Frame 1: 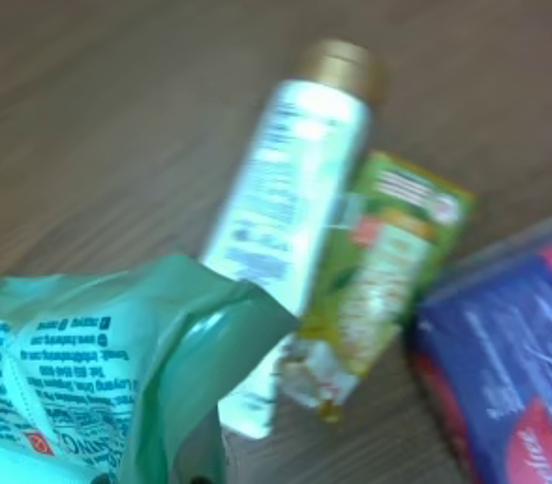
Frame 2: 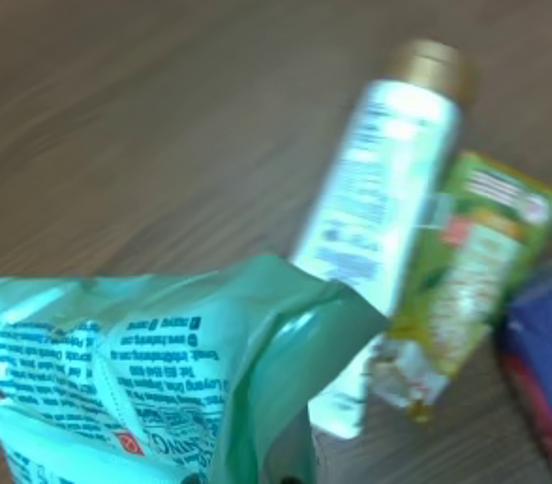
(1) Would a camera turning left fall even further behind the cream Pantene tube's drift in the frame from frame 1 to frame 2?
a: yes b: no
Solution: a
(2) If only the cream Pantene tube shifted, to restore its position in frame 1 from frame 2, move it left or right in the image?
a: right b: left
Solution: b
